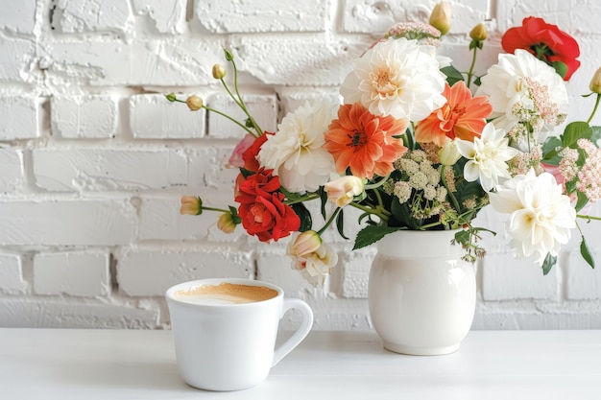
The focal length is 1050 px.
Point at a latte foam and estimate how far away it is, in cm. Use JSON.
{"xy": [225, 294], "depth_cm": 91.9}
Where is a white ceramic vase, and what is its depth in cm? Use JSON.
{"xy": [421, 293], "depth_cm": 94.0}
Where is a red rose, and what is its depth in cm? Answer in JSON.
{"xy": [543, 43], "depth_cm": 101.8}
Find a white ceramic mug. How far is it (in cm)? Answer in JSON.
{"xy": [230, 336], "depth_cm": 86.0}
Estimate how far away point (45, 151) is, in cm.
108.7
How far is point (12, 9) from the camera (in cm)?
107.8
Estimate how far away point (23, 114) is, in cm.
108.6
